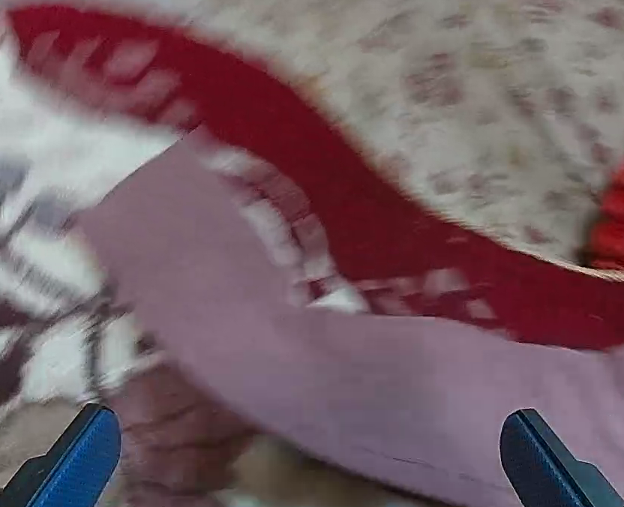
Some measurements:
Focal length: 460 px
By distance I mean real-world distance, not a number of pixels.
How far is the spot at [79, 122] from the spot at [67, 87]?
34 mm
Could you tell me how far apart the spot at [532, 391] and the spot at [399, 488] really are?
105 mm
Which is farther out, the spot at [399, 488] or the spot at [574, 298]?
the spot at [574, 298]
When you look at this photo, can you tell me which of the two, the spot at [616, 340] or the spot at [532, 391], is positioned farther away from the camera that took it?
the spot at [616, 340]
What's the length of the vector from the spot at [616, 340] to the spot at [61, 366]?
354 mm
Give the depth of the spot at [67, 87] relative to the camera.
231 mm
